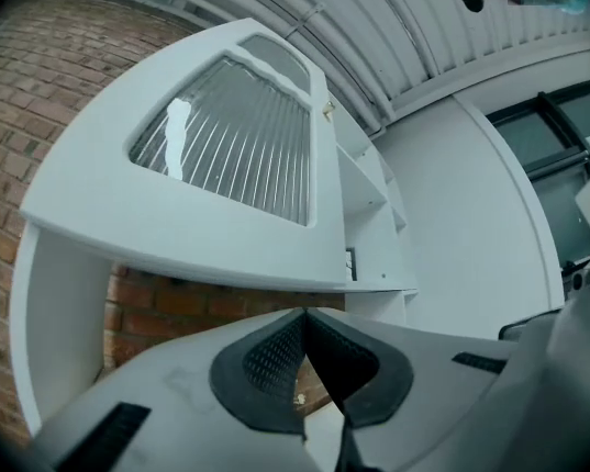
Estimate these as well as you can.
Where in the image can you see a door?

(231, 133)

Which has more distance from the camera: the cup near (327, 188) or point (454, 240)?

This photo doesn't show any cup.

